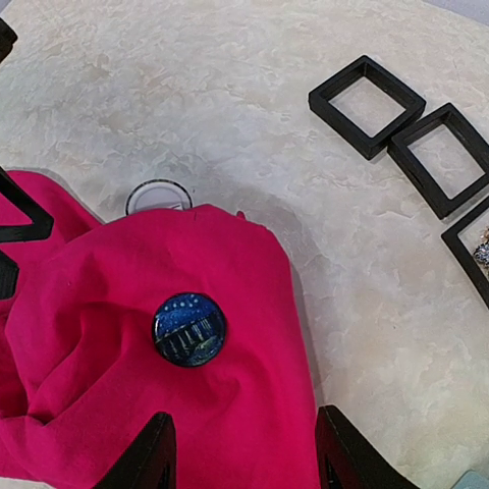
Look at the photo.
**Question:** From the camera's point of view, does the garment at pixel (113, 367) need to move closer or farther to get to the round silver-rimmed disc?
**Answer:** farther

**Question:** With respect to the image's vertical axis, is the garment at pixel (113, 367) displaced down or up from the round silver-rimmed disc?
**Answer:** down

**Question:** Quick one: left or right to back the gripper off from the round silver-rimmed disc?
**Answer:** right

